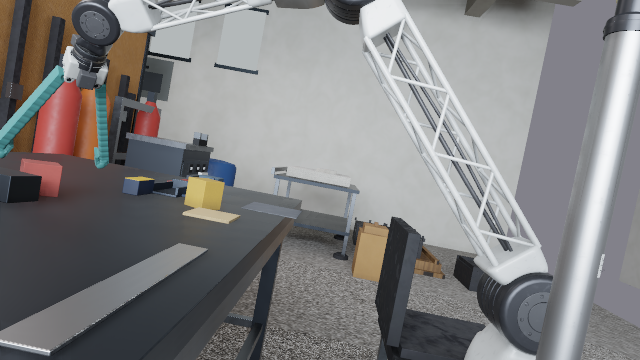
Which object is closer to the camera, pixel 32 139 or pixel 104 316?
pixel 104 316

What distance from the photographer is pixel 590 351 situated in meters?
3.195

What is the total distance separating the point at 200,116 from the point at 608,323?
20.991 feet

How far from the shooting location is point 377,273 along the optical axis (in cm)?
404.9

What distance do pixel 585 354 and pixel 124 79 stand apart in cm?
521.7

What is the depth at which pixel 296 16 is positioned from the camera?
703.9cm

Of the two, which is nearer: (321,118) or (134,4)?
(134,4)

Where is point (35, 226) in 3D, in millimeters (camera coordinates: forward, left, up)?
(749, 521, -85)

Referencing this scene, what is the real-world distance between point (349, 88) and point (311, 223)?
3.074 meters

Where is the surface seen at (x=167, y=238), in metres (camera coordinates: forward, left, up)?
(0.841, 0.313, -0.120)

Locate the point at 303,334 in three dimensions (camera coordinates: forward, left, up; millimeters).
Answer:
(2517, 102, -951)

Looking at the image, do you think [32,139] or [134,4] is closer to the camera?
[134,4]

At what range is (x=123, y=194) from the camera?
1269 millimetres

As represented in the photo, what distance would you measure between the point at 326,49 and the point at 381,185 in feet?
8.292

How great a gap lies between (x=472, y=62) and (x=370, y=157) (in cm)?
235.1

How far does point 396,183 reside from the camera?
23.193 feet

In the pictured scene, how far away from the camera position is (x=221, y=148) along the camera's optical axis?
7.179m

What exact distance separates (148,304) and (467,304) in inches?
151.50

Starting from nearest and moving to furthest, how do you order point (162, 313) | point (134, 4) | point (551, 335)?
point (162, 313)
point (551, 335)
point (134, 4)

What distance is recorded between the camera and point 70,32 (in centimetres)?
379.8

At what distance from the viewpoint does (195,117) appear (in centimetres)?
717.9

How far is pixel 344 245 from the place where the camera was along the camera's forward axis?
4714 millimetres

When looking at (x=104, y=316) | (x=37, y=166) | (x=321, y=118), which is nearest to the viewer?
(x=104, y=316)
